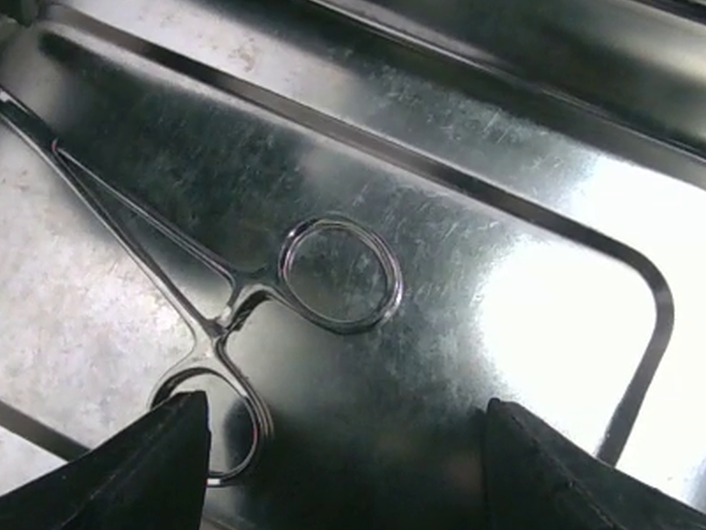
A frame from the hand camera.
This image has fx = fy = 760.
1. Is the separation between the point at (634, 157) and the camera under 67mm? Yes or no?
no
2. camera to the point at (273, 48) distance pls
about 181mm
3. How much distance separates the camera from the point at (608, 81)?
about 160mm
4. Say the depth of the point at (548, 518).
about 97mm
